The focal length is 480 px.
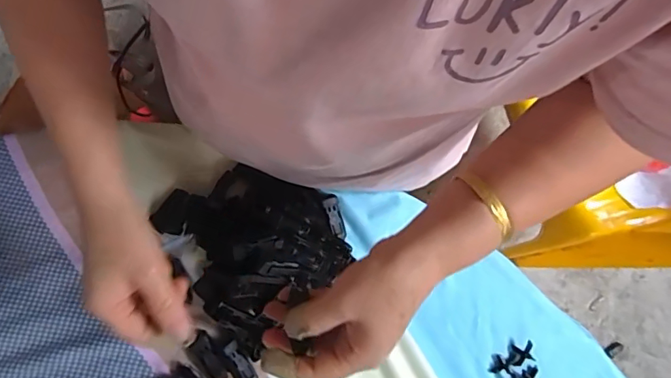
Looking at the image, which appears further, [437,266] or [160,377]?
[160,377]

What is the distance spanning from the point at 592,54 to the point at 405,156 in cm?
16.6

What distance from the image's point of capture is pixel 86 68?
1.060ft

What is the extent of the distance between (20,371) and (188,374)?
16.4 centimetres

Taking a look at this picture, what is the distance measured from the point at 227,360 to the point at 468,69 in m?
0.353

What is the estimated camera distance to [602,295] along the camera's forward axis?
146.0cm

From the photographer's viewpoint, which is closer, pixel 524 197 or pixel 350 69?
pixel 350 69

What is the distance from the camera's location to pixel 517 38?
203 mm

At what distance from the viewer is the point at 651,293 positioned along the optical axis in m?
1.485

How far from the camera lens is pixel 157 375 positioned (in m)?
0.453

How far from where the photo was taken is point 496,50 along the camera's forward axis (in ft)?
0.688

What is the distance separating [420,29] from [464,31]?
0.064ft

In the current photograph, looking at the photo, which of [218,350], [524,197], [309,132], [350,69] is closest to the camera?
[350,69]

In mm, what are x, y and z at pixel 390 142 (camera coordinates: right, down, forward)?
(35, -32, 333)

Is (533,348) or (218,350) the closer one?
(218,350)

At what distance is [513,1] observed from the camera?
0.629 feet

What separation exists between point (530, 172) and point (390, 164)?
0.313 feet

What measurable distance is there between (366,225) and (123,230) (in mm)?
265

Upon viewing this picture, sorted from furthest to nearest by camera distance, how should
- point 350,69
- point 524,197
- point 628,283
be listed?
1. point 628,283
2. point 524,197
3. point 350,69

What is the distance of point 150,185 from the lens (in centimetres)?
47.5

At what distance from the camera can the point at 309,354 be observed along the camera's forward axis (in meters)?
0.341

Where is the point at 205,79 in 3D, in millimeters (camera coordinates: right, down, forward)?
(-88, -73, 306)

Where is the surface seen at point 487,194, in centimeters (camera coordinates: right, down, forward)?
(9.5, 0.2, 33.2)
